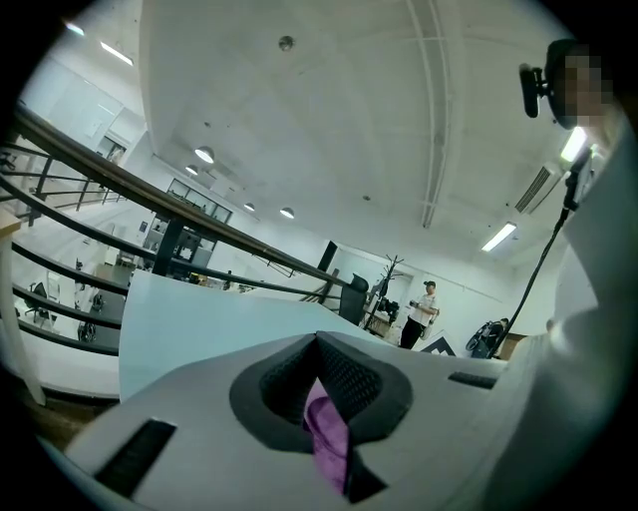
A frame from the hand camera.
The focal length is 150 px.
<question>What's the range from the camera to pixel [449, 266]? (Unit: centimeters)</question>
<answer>Around 359.2 cm.</answer>
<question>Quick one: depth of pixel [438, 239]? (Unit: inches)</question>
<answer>150.0 in, roughly.</answer>
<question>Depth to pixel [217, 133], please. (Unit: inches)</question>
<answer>That's 120.8 in.</answer>
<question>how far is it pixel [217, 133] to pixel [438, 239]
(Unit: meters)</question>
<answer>About 7.106 m apart.</answer>
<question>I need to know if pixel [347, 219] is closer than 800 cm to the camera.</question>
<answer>yes</answer>
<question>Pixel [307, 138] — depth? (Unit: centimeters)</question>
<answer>It's roughly 289.5 cm from the lens.</answer>
